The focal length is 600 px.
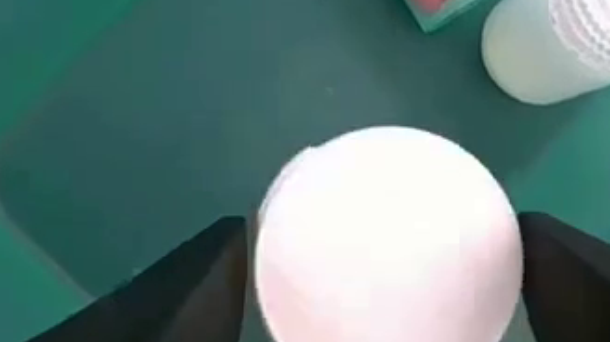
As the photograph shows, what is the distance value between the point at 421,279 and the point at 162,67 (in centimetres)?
10.1

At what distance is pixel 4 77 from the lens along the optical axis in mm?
144

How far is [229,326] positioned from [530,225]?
0.051m

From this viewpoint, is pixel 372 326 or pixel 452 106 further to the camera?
pixel 452 106

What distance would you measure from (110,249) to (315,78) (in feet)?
0.232

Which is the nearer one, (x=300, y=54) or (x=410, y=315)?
(x=410, y=315)

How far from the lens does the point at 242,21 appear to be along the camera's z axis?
0.542 feet

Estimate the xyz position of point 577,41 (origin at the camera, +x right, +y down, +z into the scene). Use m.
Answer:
(0.056, -0.027, 0.121)

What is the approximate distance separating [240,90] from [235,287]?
0.080m

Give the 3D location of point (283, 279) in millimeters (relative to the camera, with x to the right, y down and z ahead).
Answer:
(-3, 17, 94)

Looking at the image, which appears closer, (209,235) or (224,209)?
(209,235)

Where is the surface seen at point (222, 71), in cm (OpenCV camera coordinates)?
(-2.2, -2.7, 16.5)

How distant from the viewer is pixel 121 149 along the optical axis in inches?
6.45

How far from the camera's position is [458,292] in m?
0.094

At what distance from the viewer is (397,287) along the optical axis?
0.306ft

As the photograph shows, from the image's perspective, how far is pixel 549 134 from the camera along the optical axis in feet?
0.543

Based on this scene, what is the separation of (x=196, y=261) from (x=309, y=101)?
0.086 m

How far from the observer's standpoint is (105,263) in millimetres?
163

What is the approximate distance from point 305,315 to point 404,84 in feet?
0.294

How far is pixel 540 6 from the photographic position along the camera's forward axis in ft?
0.419

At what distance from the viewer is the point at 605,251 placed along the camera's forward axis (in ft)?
0.283
